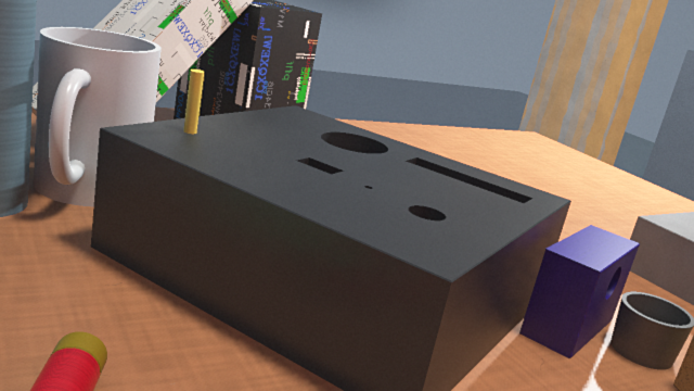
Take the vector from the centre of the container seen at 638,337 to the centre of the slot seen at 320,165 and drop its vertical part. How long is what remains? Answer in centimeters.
roughly 18.6 cm
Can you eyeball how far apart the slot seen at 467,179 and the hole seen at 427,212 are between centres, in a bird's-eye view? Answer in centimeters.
roughly 7.4 cm
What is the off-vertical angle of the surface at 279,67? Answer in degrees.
roughly 0 deg
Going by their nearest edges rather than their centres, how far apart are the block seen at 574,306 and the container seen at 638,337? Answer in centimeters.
roughly 0.5 cm
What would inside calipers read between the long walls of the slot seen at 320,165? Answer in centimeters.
roughly 1.2 cm
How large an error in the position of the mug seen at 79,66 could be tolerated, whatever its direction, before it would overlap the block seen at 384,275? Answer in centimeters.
roughly 2.7 cm
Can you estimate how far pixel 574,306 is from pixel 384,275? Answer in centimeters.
roughly 12.6 cm
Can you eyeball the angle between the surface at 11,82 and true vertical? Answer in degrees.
roughly 0 deg
